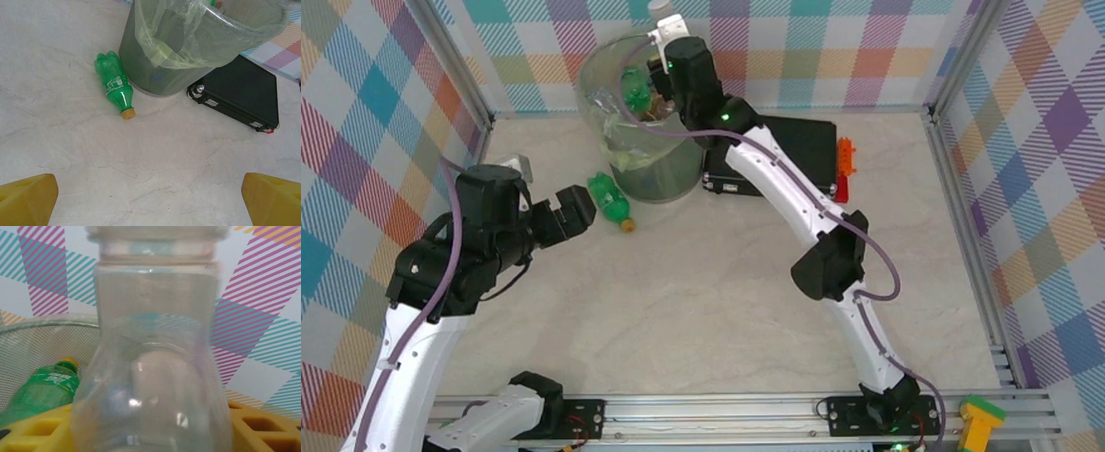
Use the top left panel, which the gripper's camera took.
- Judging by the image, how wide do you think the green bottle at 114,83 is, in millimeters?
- 54 millimeters
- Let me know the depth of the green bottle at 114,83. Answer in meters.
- 0.398 meters
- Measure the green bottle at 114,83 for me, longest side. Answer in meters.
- 0.158 meters
